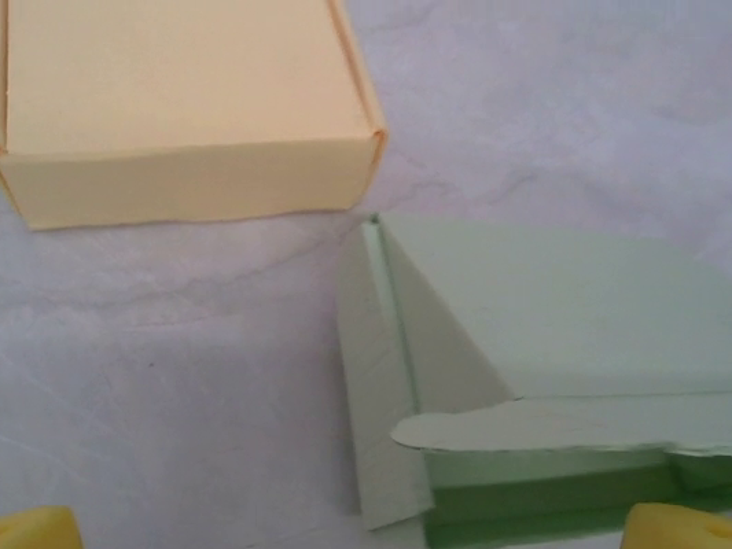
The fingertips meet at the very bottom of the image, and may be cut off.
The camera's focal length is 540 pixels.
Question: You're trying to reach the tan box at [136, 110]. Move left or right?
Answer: left

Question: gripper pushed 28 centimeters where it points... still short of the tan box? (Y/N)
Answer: N

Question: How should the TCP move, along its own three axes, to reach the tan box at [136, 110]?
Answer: left by 8.2 centimeters, then up by 5.8 centimeters, then forward by 15.8 centimeters

